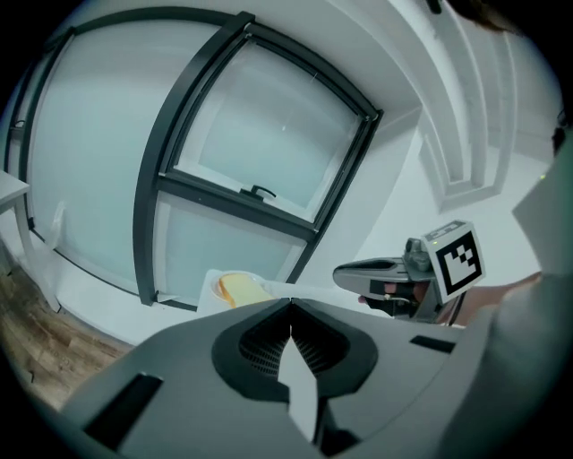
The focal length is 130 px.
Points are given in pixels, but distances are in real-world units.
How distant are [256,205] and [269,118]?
41.3 cm

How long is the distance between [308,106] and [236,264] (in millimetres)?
952

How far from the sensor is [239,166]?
22.39 inches

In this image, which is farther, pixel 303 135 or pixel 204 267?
pixel 204 267

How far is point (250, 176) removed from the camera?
60.1 centimetres

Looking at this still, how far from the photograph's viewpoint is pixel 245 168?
0.580 m

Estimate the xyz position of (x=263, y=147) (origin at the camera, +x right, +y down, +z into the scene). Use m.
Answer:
(-0.111, -0.384, 0.564)

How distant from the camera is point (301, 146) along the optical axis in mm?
610

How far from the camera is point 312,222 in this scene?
77.7 cm

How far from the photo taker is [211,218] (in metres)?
0.623

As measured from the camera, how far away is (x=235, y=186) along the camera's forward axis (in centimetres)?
59.9

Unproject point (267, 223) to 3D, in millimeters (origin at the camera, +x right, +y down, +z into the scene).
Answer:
(-102, -34, 669)

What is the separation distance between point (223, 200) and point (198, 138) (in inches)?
12.00

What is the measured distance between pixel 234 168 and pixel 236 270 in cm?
57.6

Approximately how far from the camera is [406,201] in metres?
0.426

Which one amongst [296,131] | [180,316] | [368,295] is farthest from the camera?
[180,316]

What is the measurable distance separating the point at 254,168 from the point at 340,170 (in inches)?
18.23

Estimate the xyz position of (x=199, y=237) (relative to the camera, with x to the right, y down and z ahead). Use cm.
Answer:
(-46.5, 3.5, 63.7)

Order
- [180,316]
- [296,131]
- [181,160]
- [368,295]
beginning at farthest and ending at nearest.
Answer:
[180,316] → [296,131] → [181,160] → [368,295]

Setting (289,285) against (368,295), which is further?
(289,285)

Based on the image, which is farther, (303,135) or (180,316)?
(180,316)

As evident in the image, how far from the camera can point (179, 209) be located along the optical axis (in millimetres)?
551

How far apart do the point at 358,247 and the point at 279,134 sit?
2.058 ft
